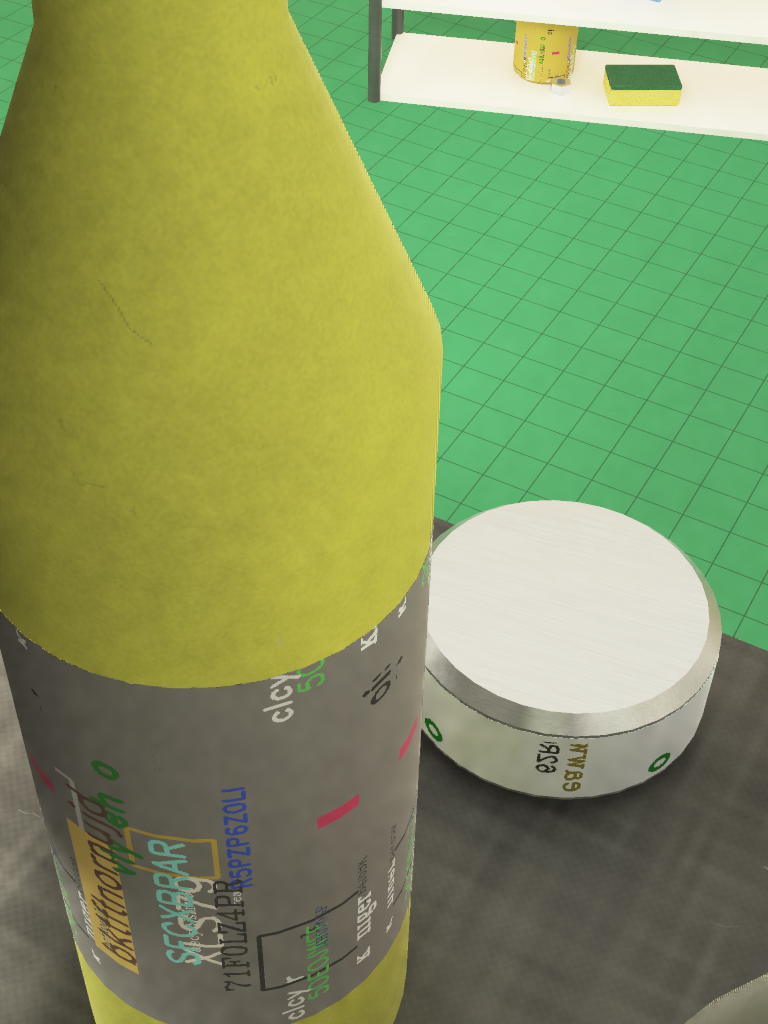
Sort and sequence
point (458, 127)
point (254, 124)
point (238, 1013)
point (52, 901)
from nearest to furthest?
point (254, 124) < point (238, 1013) < point (52, 901) < point (458, 127)

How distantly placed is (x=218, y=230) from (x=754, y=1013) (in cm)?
11.3

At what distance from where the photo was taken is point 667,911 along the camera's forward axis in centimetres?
36.0

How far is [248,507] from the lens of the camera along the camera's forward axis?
19.3 centimetres

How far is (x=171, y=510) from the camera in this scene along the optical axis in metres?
0.192

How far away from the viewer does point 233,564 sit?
0.655 ft

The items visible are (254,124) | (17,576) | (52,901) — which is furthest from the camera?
(52,901)

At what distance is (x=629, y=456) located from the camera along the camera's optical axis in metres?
1.456

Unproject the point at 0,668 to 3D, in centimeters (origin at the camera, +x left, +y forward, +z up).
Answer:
(10.9, 41.2, -4.4)

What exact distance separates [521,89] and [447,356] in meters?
0.595

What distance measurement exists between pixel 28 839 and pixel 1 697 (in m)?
0.049

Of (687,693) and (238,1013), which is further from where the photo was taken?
(687,693)

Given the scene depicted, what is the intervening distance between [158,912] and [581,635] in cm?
15.3

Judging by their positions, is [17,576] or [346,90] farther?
[346,90]

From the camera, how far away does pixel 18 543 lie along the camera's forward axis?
206mm

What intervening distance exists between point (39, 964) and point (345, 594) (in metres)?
0.180

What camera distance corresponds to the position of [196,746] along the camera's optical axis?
0.744 ft

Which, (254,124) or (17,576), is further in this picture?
(17,576)

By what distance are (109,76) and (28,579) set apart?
0.247 feet

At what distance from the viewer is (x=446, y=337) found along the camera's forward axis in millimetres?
1592

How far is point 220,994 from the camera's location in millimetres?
282

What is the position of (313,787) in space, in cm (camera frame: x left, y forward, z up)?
(1.2, 24.2, -4.6)

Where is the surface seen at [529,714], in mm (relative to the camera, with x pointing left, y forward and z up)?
(-36, 361, -50)
